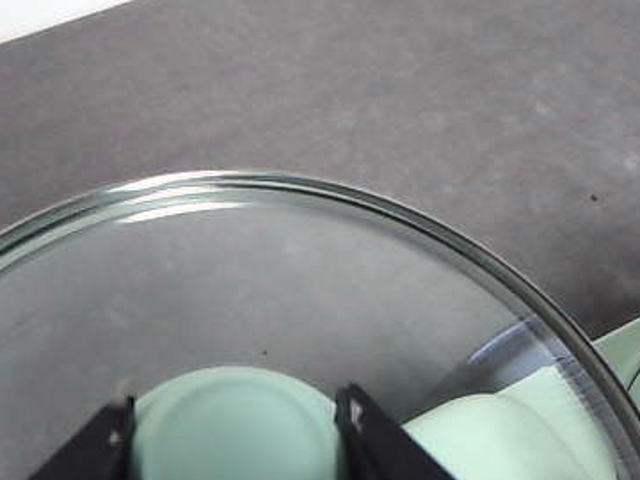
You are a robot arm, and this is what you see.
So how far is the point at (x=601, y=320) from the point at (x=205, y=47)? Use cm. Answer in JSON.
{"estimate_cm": 30.5}
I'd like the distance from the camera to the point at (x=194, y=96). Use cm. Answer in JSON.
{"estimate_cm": 52.4}
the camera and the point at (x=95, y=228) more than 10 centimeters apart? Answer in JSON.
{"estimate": true}
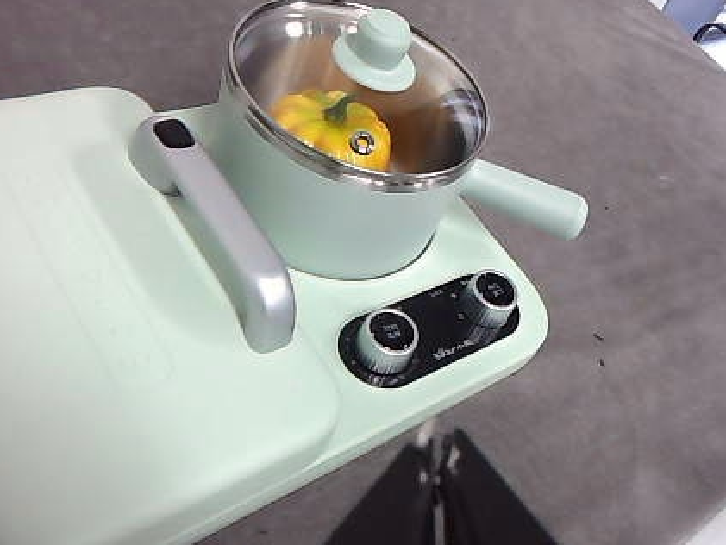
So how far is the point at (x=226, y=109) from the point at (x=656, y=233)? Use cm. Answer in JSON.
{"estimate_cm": 43.3}
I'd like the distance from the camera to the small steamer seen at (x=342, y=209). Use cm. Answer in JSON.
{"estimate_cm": 42.8}
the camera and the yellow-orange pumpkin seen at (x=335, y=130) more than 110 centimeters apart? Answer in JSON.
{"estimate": false}
